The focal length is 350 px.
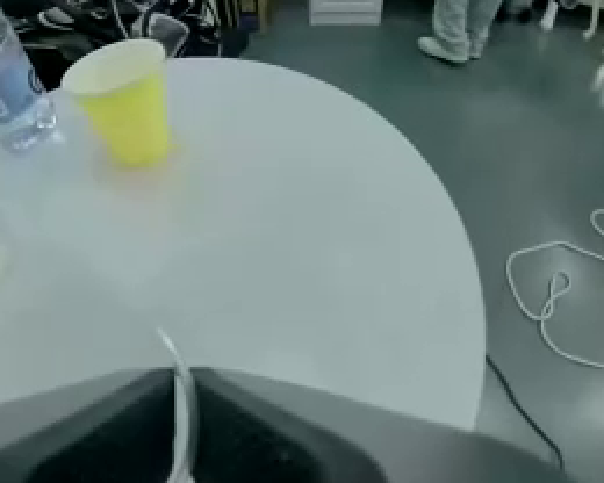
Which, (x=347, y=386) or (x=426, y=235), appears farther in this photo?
(x=426, y=235)

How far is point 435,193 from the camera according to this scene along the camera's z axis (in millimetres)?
235

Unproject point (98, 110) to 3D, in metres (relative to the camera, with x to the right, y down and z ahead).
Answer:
(-0.122, -0.081, 0.179)

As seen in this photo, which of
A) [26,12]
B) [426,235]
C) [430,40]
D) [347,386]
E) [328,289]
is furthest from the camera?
[430,40]

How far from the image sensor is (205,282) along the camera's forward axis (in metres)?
0.189

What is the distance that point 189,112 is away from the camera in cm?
27.5

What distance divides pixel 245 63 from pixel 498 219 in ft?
3.445

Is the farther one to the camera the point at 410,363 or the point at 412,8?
the point at 412,8

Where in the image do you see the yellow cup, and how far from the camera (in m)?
(124, 105), 0.184 m

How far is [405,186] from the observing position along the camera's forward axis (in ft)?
0.776

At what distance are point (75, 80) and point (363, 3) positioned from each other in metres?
1.985

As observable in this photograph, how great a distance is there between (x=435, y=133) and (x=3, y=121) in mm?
1379

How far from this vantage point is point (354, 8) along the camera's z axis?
172.8 centimetres

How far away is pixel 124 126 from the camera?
0.198 metres

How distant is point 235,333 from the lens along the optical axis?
0.574 feet

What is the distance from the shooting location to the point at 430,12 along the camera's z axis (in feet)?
6.501

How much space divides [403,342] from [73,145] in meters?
0.289

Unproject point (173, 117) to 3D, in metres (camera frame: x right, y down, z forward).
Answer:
(-0.106, -0.107, 0.272)
